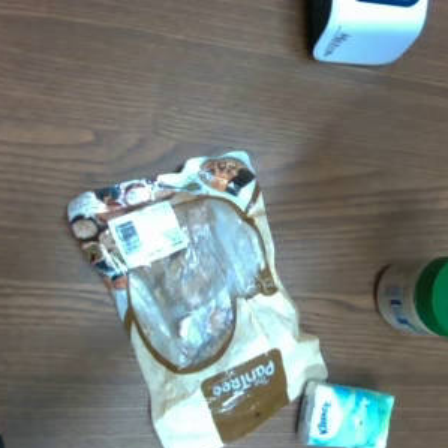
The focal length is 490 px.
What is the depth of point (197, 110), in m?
0.412
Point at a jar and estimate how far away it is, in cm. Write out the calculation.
Pixel: (438, 297)
Endpoints: (438, 258), (438, 334)
Size in pixels = 334 - 258 = 76 px
True size ≈ 6.0 cm
Distance = focal length * true size / size in pixels = 490 * 6.0 / 76 = 38.7 cm
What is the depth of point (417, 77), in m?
0.476
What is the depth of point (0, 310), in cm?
36.4
